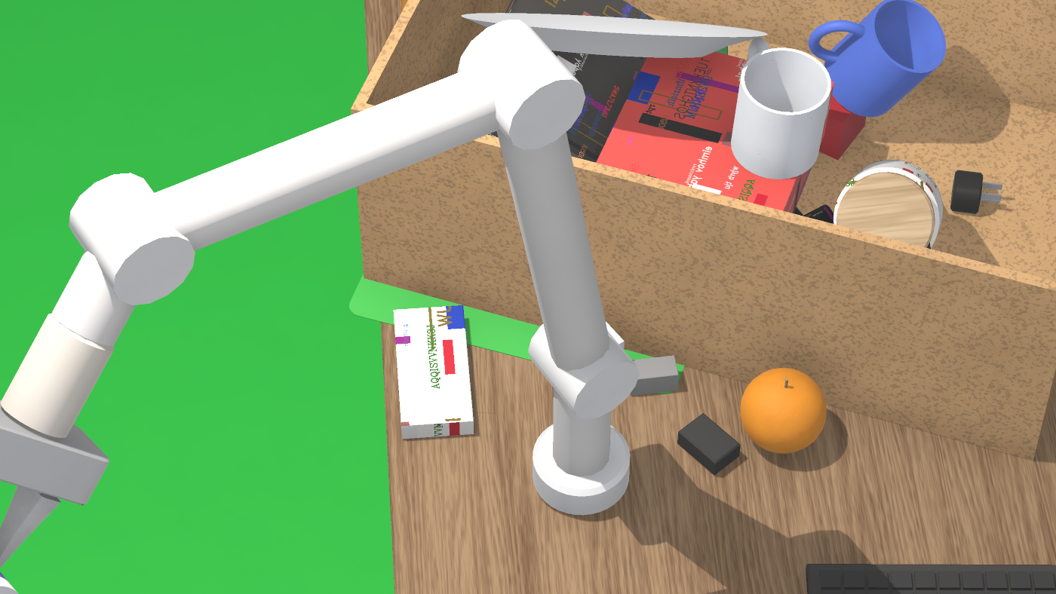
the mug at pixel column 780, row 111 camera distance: 2.24 m
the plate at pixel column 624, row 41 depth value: 2.22 m
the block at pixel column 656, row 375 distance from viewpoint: 2.32 m
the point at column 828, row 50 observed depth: 2.57 m
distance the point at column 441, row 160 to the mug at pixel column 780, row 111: 0.28 m
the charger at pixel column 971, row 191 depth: 2.43 m
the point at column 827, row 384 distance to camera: 2.30 m
